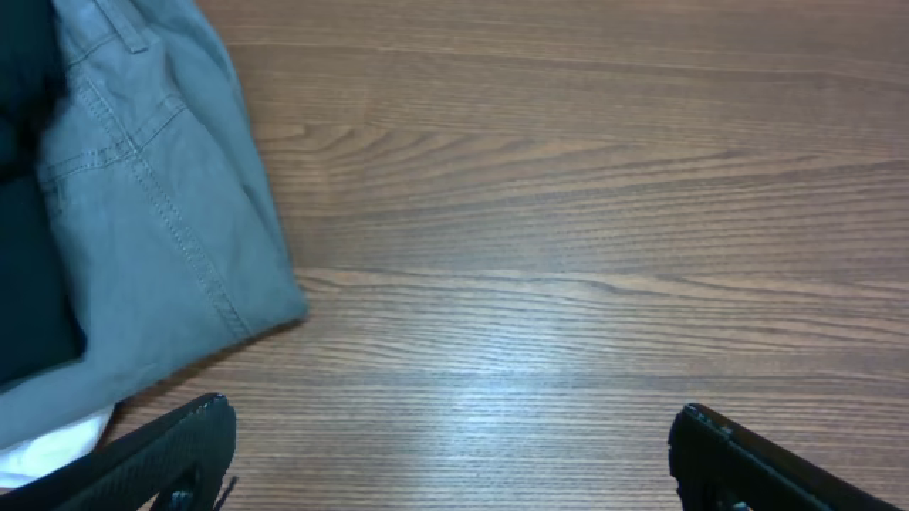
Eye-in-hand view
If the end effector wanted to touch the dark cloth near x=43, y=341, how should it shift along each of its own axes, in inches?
left 7.6, down 2.3, forward 4.1
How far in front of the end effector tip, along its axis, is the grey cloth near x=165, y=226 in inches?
6.4
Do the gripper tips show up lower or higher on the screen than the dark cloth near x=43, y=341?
lower
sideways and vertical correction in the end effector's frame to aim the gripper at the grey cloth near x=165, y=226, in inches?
left 6.3, down 0.9
